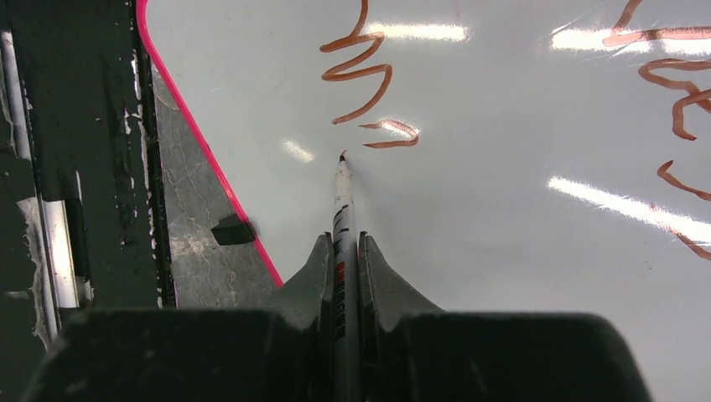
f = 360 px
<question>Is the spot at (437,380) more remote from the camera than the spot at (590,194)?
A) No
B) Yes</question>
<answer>A</answer>
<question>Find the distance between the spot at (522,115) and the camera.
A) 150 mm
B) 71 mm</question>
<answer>A</answer>
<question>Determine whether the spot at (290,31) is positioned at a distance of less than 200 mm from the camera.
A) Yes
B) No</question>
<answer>A</answer>
